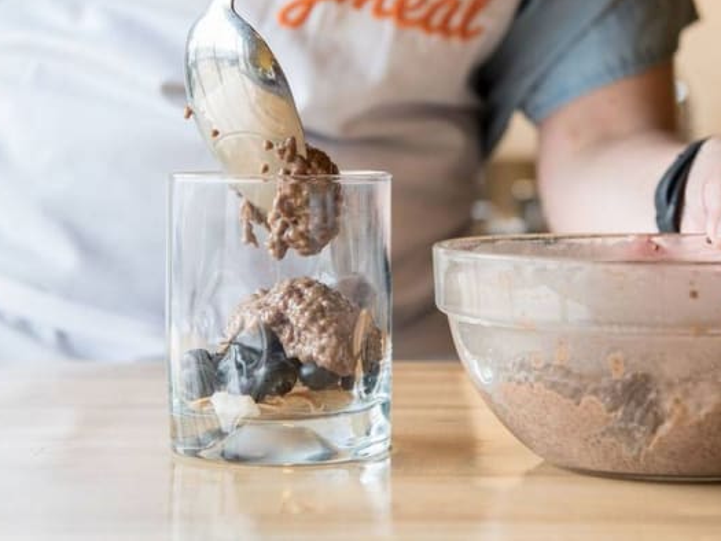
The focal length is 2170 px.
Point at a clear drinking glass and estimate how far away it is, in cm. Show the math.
Pixel: (279, 317)
Edges: (279, 177), (282, 463)
Size in the image = sqrt((282 - 279)^2 + (463 - 177)^2) = 286 px
Physical size ≈ 10.1 cm
Depth = focal length * physical size / size in the image = 2170 * 10.1 / 286 = 76.6 cm
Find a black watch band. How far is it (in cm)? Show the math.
Pixel: (674, 190)
Edges: (661, 232), (694, 140)
Size in the image = sqrt((694 - 661)^2 + (232 - 140)^2) = 98 px
Physical size ≈ 4.3 cm
Depth = focal length * physical size / size in the image = 2170 * 4.3 / 98 = 95.2 cm
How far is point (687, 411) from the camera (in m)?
0.724
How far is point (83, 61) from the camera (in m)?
1.101
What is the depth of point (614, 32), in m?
1.139
